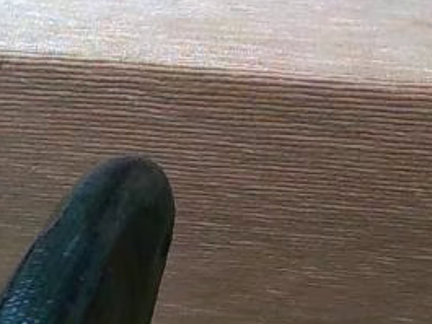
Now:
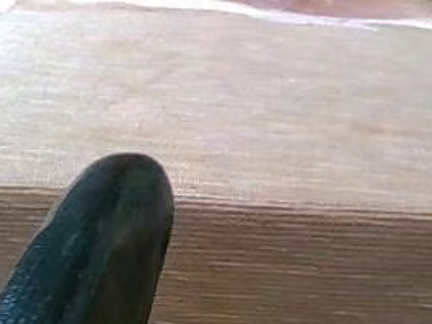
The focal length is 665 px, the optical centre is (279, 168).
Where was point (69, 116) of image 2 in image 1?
[140, 8]
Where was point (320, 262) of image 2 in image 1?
[379, 137]
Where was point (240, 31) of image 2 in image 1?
out of view
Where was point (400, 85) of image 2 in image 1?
out of view
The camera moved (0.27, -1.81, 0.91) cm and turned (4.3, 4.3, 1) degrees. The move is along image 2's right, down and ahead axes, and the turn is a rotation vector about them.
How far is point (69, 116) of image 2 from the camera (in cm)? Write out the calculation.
In image 1: (140, 8)
Lens distortion: small
With the camera's turn undone = (140, 8) rotated by (-4.3, -4.3, -1) degrees = (87, 60)
Parallax in y = 60 - 116 = -56 px
Pixels from centre = 60 - 168 = -108 px
Depth = (focal length × move down - pixels from centre × move ahead) / parallax = (665 × (-1.81) - (-108) × 0.91) / (-56) = (-1203.65 - (-98.28)) / (-56) = -1105.37 / (-56) = 19.7 cm
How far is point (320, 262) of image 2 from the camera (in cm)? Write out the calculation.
In image 1: (379, 137)
Lens distortion: small
With the camera's turn undone = (379, 137) rotated by (-4.3, -4.3, -1) degrees = (328, 186)
Parallax in y = 186 - 262 = -76 px
Pixels from centre = 186 - 168 = 18 px
Depth = (focal length × move down - pixels from centre × move ahead) / parallax = (665 × (-1.81) - 18 × 0.91) / (-76) = (-1203.65 - 16.38) / (-76) = -1220.03 / (-76) = 16.1 cm
